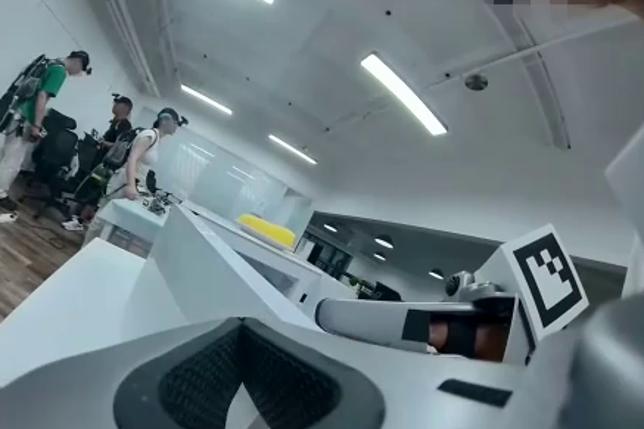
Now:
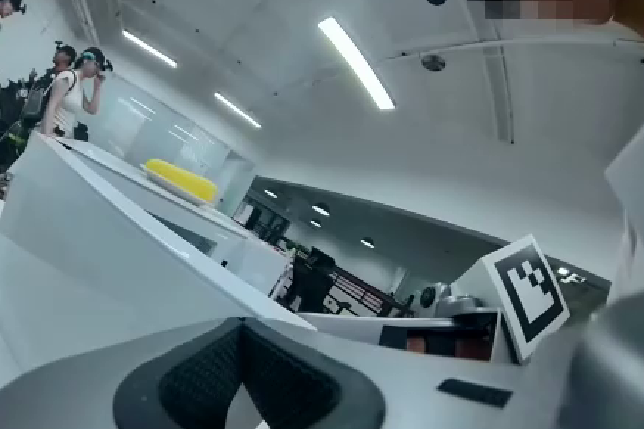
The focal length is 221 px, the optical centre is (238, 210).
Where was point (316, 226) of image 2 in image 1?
[380, 259]
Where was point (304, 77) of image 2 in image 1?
[353, 110]
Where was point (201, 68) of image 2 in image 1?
[254, 112]
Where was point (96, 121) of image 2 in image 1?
[162, 167]
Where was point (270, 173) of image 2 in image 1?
[328, 207]
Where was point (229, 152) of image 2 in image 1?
[286, 189]
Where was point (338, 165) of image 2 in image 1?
[398, 195]
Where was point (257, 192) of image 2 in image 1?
[316, 227]
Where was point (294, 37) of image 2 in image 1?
[338, 74]
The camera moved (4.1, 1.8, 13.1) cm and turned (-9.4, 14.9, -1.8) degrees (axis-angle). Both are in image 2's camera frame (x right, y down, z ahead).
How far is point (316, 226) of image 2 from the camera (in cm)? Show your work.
Same point in image 1: (380, 259)
Lens distortion: too large to triangulate
Estimated depth: about 640.8 cm
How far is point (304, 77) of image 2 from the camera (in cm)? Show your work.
Same point in image 1: (353, 110)
Lens distortion: too large to triangulate
Estimated depth: about 370.1 cm
